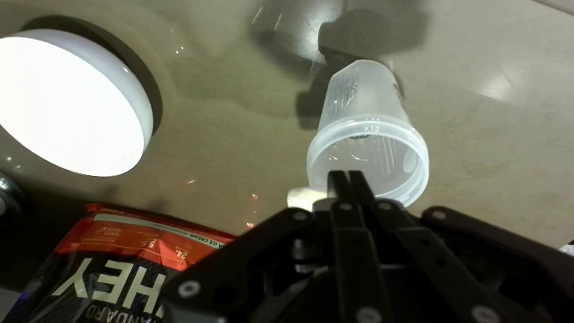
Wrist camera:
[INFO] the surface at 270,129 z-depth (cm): 39.5
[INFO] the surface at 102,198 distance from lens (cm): 53.3
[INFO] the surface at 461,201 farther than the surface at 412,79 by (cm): 9.9
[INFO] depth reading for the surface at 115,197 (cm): 52.7
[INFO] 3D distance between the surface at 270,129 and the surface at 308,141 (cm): 4.8
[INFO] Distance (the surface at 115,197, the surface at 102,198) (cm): 2.6
